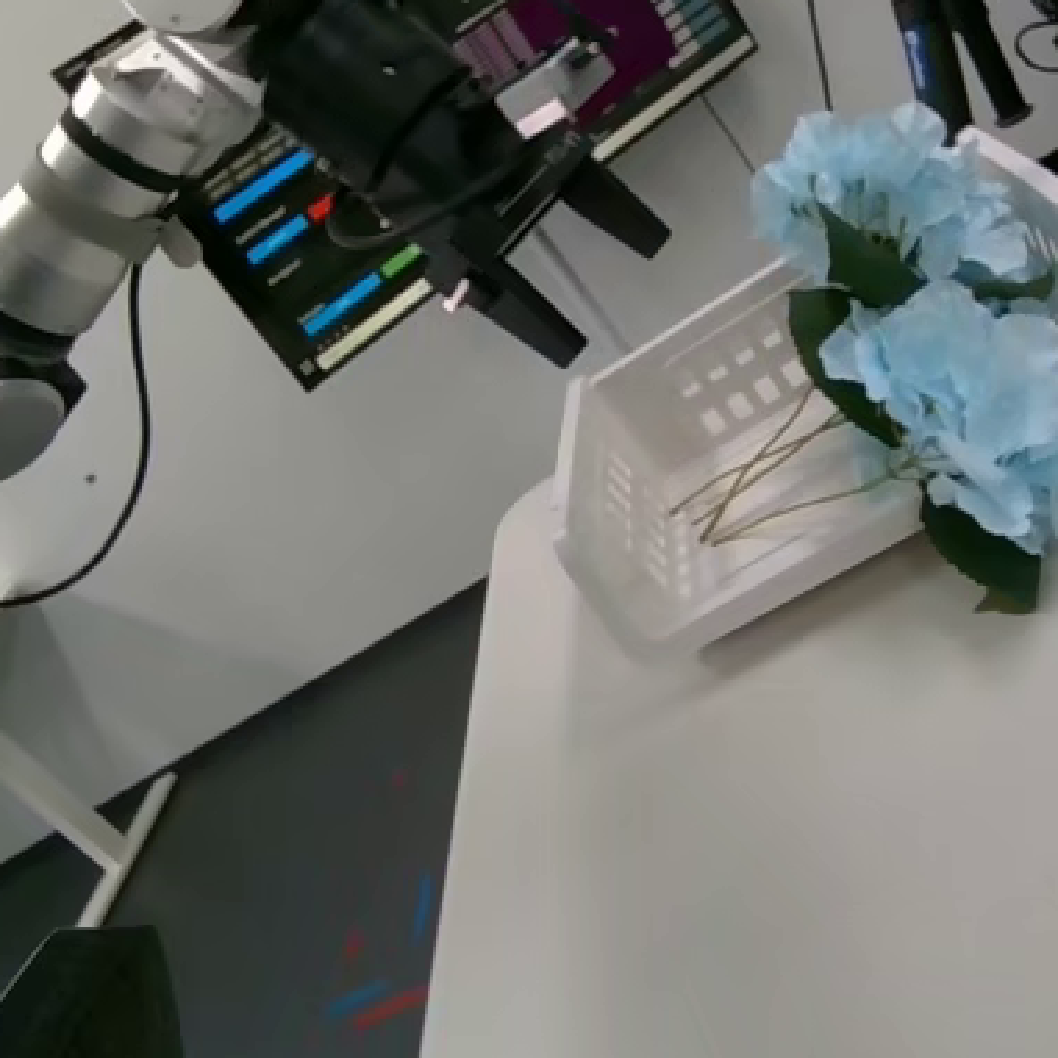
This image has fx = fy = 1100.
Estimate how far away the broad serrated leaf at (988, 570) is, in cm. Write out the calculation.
Physical span ≈ 6.4 cm
Edges: (925, 532), (1037, 599)
Span in the image = sqrt((1037 - 925)^2 + (599 - 532)^2) = 131 px
Depth = focal length * physical span / span in the image = 1100 * 6.4 / 131 = 53.7 cm
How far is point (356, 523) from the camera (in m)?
2.69
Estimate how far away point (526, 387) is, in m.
2.55
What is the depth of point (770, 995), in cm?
46.5
